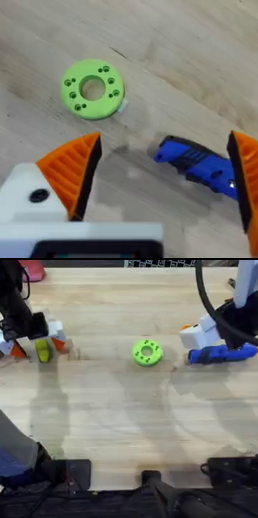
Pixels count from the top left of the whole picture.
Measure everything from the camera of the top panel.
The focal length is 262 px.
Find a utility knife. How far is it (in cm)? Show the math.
Position in the image: (194, 164)
Endpoints: (193, 181), (209, 149)
Apparent span = sqrt((209 - 193)^2 + (181 - 149)^2) = 36 px
Physical span: about 5.1 cm
Depth = focal length * physical span / apparent span = 262 * 5.1 / 36 = 37.1 cm
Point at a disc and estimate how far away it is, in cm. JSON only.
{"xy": [92, 89], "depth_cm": 39.4}
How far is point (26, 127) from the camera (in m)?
0.377
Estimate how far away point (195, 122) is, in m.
0.415
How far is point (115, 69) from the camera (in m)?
0.404
